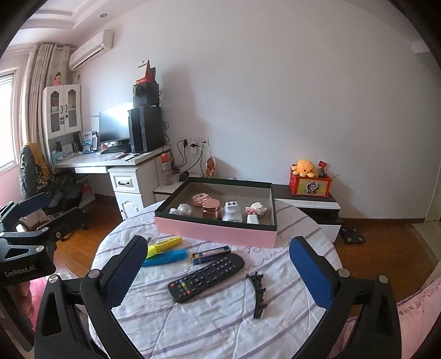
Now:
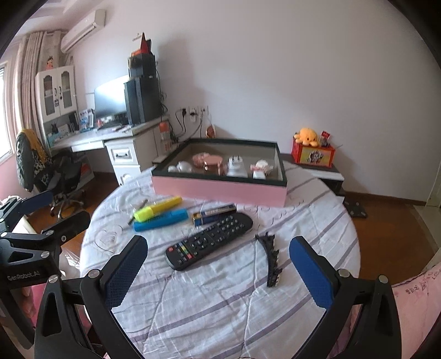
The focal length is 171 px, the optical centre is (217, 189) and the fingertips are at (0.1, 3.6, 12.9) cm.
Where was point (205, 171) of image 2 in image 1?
[204, 214]
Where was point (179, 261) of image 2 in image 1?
[179, 295]
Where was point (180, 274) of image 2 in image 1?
[180, 306]
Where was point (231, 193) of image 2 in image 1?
[226, 236]
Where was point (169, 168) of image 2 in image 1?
[171, 210]
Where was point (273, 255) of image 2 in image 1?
[260, 292]
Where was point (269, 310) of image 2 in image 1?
[255, 337]
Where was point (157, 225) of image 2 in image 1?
[160, 263]
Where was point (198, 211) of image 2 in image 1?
[197, 251]
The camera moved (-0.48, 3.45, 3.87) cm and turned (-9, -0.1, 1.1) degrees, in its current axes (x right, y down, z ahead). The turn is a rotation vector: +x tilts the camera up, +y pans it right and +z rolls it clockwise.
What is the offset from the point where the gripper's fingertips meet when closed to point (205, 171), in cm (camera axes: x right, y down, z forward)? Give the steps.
In image 1: (204, 214)
Lens distortion: small
With the camera's turn undone = (204, 214) rotated by (9, 0.1, -1.1) degrees = (205, 187)
Parallax in y = 187 - 171 = 16 px
Pixels from centre = 187 - 189 = -2 px
Depth = (focal length × move down - pixels from centre × move ahead) / parallax = (171 × 3.45 - (-2) × 3.87) / 16 = (589.95 - (-7.74)) / 16 = 597.69 / 16 = 37.4 cm
Right of the camera = (x - centre x) × depth / focal length = (205 - 217) × 37.4 / 171 = -2.6 cm
Down from the camera = (y - centre y) × depth / focal length = (171 - 189) × 37.4 / 171 = -3.9 cm
Offset = (right, down, depth) - fingertips = (-2.6, -3.9, 37.4) - (0.1, 3.6, 12.9) = (-2.7, -7.5, 24.5) cm
Between the fingers? no
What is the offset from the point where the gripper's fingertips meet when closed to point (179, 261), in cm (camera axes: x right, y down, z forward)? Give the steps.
In image 1: (179, 295)
Lens distortion: too large to triangulate
Estimated depth ≈ 21.1 cm
Right of the camera ≈ -5.1 cm
Down from the camera ≈ 9.7 cm
Offset = (right, down, depth) - fingertips = (-5.1, 9.7, 21.1) - (0.1, 3.6, 12.9) = (-5.2, 6.1, 8.2) cm
Between the fingers? no
